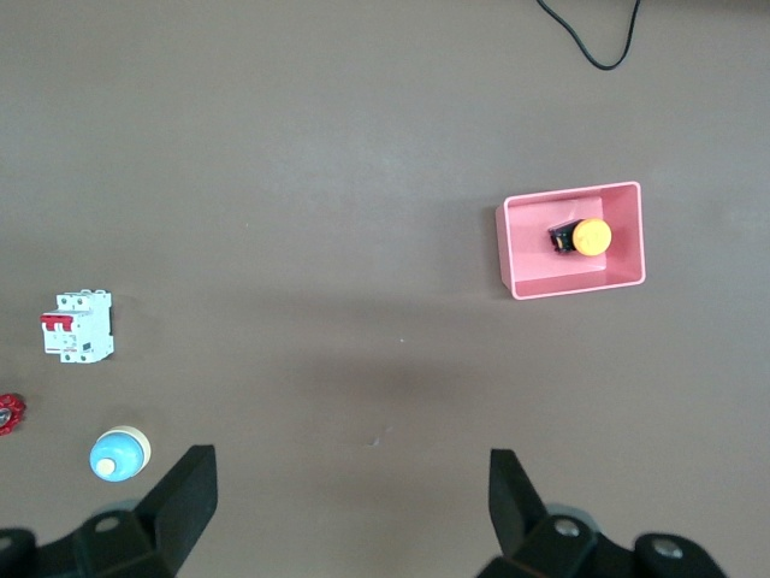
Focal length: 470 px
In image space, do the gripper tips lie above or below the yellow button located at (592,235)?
Below.
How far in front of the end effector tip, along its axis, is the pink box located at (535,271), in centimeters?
Approx. 40.1 cm.
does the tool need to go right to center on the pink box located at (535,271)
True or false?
True.
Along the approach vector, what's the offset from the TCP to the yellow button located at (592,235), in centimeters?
Approx. 32.1 cm.
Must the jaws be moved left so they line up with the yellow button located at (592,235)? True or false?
False.
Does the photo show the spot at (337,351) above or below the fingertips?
Above.
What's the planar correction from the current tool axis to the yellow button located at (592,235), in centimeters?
22.3 cm right; 8.0 cm up.
